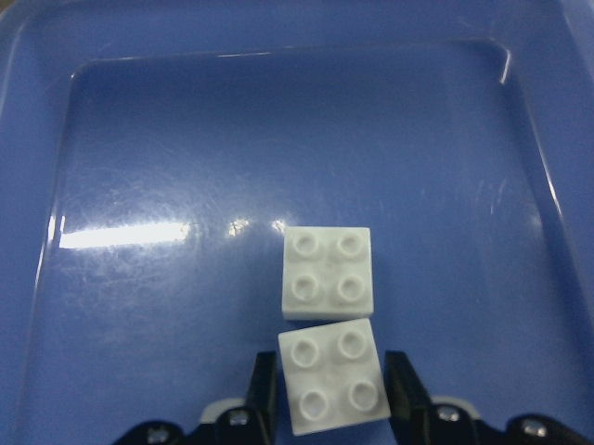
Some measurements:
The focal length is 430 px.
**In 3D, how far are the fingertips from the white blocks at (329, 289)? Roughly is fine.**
0.04 m away.

